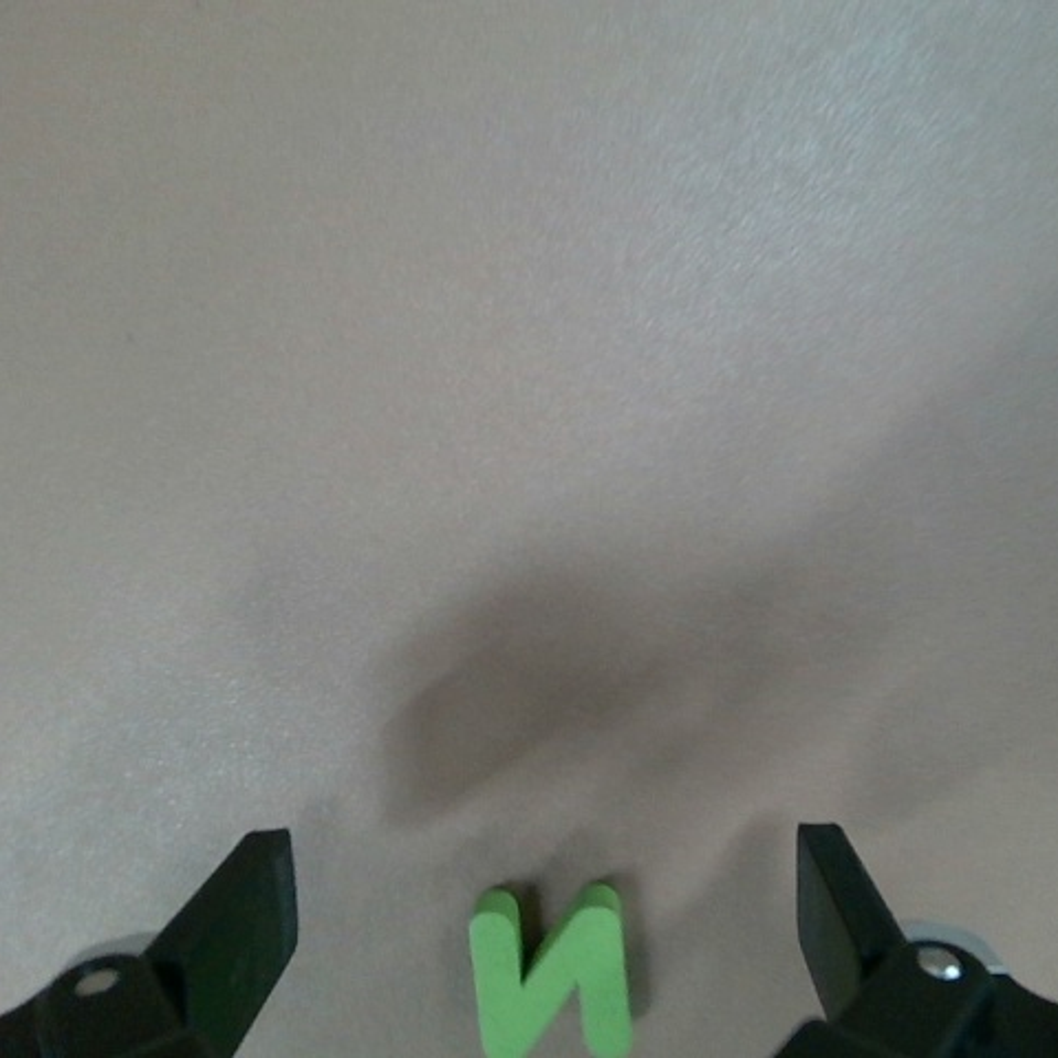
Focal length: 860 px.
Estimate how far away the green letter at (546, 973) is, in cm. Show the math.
Physical span ≈ 2.9 cm
Edge pixels: (474, 976), (623, 970)
Span in the image = √((623 - 474)² + (976 - 970)²) = 149 px
Distance = focal length · physical span / span in the image = 860 · 2.9 / 149 = 16.7 cm
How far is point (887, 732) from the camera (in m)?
0.165
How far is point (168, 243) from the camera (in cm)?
16.4
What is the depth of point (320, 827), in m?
0.172
